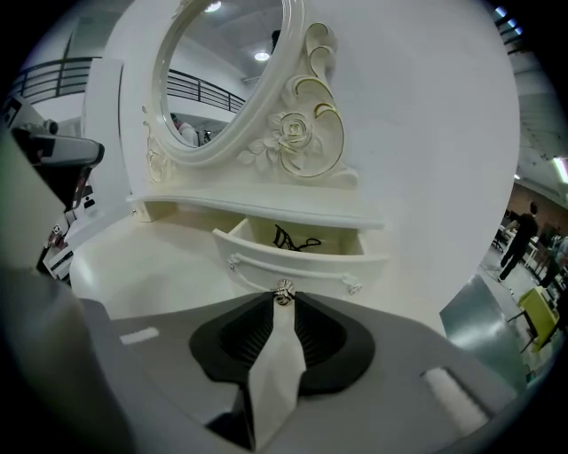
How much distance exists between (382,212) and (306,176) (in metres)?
0.164

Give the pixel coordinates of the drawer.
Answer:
(297, 263)

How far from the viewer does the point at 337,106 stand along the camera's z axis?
6.52 inches

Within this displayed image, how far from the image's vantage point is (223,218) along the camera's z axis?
31.6 cm

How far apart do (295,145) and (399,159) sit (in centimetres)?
18.5

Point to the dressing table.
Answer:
[152, 265]

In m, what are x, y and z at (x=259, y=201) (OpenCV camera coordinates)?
(-0.033, -0.032, 0.176)

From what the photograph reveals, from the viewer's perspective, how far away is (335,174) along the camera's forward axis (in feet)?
0.725

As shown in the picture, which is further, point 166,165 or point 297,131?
point 166,165

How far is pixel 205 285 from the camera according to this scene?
160 millimetres

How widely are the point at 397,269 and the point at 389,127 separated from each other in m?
0.237

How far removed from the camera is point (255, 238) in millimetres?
208

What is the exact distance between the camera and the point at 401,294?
13.5 centimetres

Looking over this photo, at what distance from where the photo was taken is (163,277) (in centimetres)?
16.3

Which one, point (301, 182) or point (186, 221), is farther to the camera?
point (186, 221)

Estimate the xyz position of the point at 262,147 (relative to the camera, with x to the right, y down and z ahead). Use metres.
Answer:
(-0.043, -0.153, 0.240)

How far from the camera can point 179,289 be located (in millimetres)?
149

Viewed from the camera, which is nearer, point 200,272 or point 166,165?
point 200,272

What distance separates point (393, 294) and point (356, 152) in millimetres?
225
